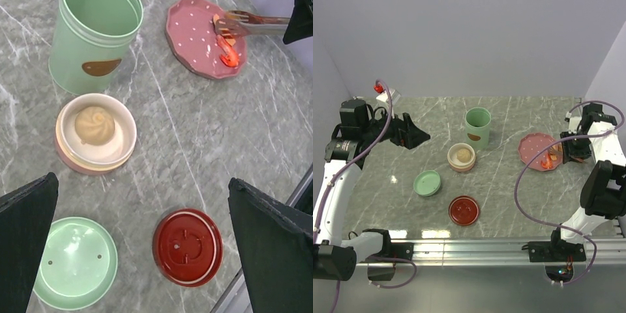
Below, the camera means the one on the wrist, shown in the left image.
the bun at (94,125) lateral side	left
the bowl at (67,154) distance from fingertips	0.283 m
range to the red lid at (187,246) from gripper tips	0.358 m
gripper tip distance to the green lid at (74,263)	0.301 m
